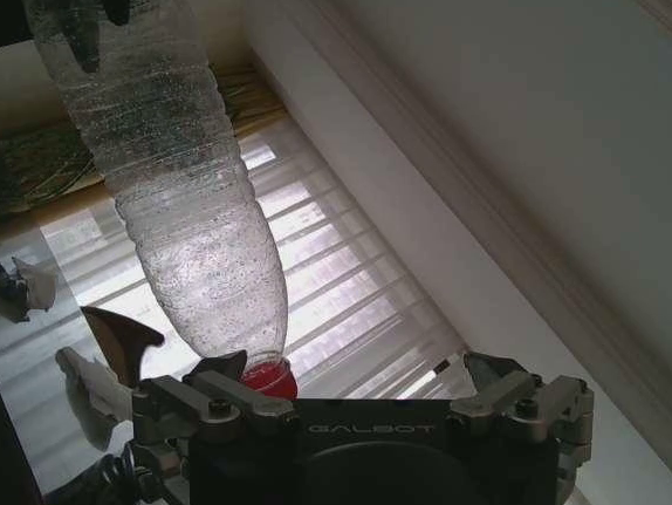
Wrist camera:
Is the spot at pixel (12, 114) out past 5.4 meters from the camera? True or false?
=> False.
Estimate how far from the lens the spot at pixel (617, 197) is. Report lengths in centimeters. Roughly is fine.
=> 170 centimeters.
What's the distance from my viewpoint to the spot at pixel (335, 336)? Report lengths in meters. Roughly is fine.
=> 2.67 meters.
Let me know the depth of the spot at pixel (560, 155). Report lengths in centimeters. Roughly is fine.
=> 182 centimeters.
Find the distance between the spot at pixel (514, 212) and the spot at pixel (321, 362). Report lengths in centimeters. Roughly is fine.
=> 130 centimeters.
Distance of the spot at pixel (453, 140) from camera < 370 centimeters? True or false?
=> True.
